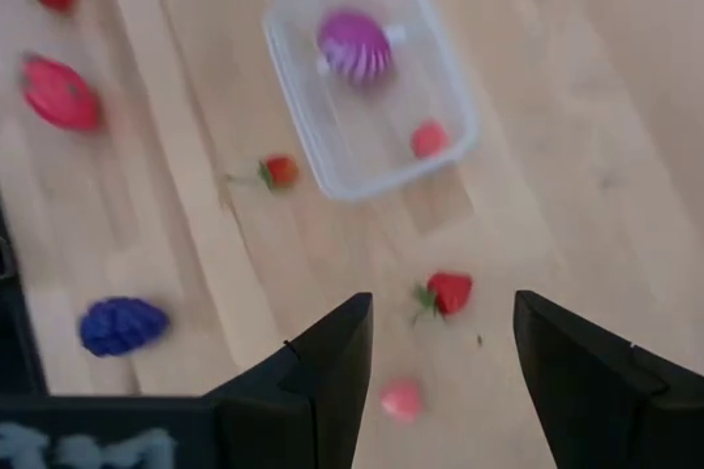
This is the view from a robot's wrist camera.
Operator: left or right to line up w/ the magenta ball at <355, 47>?
Robot: left
Operator: what's the forward distance to the red strawberry at <59, 95> from the fingertips along the approach axis
I need it in metres.
Robot: 0.292 m
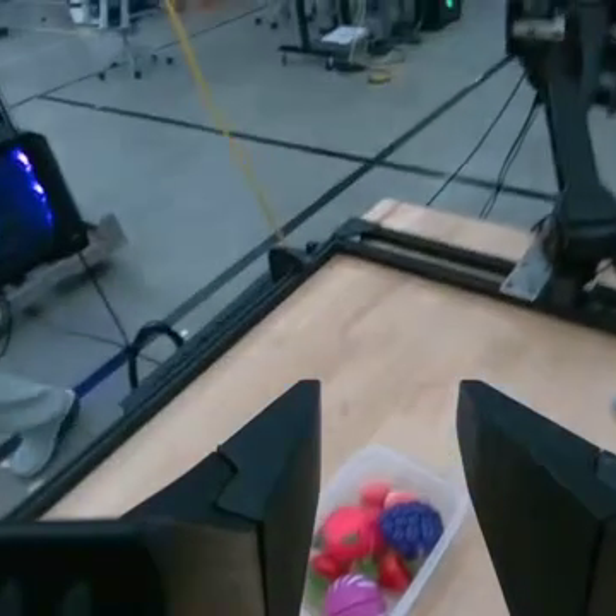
Operator: what's the forward distance to the magenta ball at <351, 589> from the fingertips along the approach axis
I need it in metres.
Robot: 0.250 m
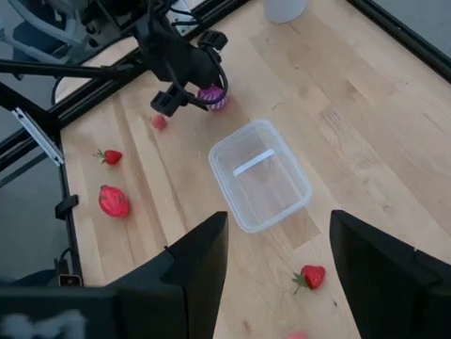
Operator: what's the forward distance to the small red strawberry at <309, 279> from the fingertips along the approach axis
I need it in metres.
Robot: 0.238 m
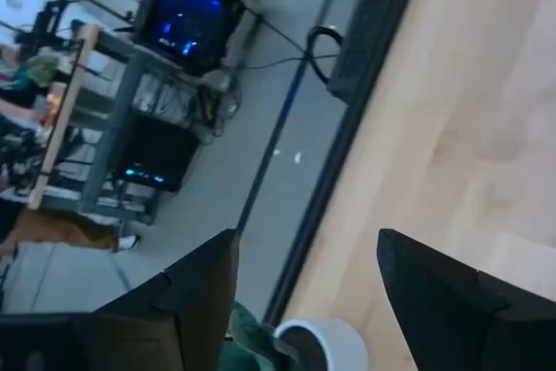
Operator: what's the forward distance to the white pot at <338, 338> from the fingertips along the approach axis
I need it in metres.
Robot: 0.190 m
